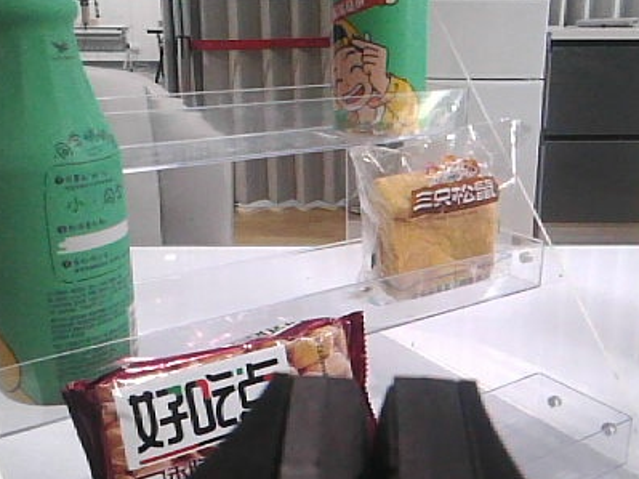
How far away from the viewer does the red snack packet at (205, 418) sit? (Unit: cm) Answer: The red snack packet at (205, 418) sits about 34.4 cm away.
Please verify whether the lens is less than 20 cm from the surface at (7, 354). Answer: No.
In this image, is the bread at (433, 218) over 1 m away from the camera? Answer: No.
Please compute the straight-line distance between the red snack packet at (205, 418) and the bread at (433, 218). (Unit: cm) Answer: Looks like 19.3 cm.
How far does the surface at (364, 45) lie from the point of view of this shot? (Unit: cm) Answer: The surface at (364, 45) sits about 50.8 cm away.
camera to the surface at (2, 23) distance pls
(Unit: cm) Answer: The surface at (2, 23) sits about 33.2 cm away.
